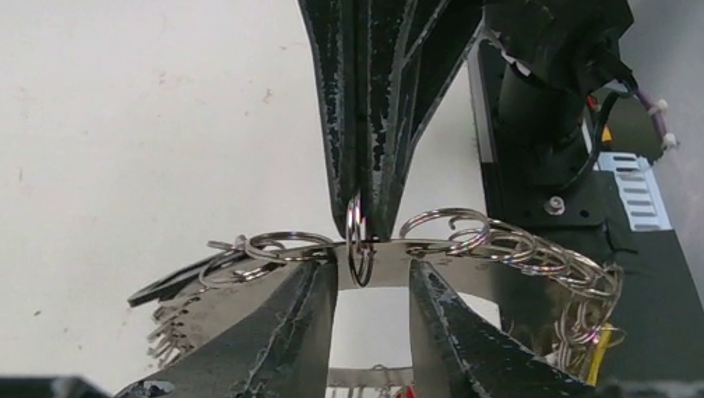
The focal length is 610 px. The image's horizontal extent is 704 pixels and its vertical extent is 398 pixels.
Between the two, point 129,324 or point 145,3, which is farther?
point 145,3

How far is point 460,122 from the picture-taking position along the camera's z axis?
0.478 metres

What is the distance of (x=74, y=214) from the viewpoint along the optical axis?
43.1cm

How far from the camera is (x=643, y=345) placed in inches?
14.22

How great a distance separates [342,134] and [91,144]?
1.280 feet

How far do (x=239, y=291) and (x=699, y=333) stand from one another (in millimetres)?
316

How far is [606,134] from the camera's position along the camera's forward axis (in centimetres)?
46.8

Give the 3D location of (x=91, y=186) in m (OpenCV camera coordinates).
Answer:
(-0.189, -0.009, 0.446)

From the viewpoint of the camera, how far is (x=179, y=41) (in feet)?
1.774

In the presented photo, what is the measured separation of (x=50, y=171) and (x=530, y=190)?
0.350 metres

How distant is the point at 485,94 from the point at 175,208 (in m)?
0.251

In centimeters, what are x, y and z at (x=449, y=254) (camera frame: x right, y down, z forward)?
(2.7, 1.6, 17.0)

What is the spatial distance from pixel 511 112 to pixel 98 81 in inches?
13.31

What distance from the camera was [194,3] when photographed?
574 mm

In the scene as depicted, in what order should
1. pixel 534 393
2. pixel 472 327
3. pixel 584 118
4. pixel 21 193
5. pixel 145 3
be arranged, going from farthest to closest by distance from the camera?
1. pixel 145 3
2. pixel 584 118
3. pixel 21 193
4. pixel 472 327
5. pixel 534 393

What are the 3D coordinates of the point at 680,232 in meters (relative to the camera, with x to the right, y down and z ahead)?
(0.228, 0.023, 0.410)

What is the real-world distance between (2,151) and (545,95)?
1.325 feet

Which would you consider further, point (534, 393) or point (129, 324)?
point (129, 324)

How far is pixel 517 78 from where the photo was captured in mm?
407

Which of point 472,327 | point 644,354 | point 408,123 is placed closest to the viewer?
point 472,327

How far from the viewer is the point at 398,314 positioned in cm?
37.9

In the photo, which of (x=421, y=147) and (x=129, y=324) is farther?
(x=421, y=147)

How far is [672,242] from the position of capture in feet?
1.321
